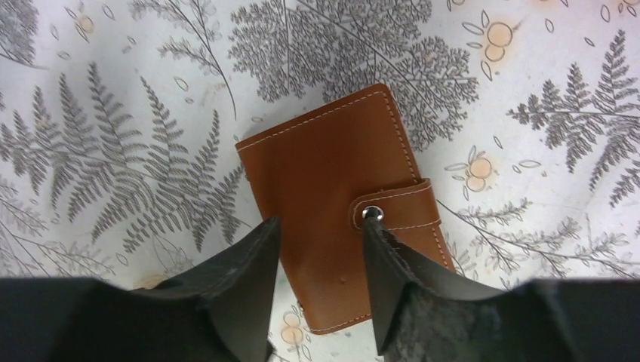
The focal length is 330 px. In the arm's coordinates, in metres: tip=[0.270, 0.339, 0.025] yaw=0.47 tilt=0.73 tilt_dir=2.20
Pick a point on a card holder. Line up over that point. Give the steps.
Card holder: at (330, 162)
Where the gripper would land: (322, 221)
Error right in the picture ≈ 0.003 m
Error up in the picture ≈ 0.029 m
Picture right, in the arm's axes = (cos(yaw), sin(yaw)) = (cos(0.47), sin(0.47)) = (0.892, 0.453)
Picture up, in the arm's axes = (-sin(yaw), cos(yaw)) = (-0.453, 0.892)
Move = error right × picture right + error up × picture up = 0.003 × (0.892, 0.453) + 0.029 × (-0.453, 0.892) = (-0.010, 0.027) m
New position = tip + move = (0.270, 0.339) + (-0.010, 0.027) = (0.260, 0.366) m
Length of the move = √((-0.010)² + 0.027²) = 0.029 m
Lined up already (within 0.02 m)? 0.029 ≥ 0.02, so no
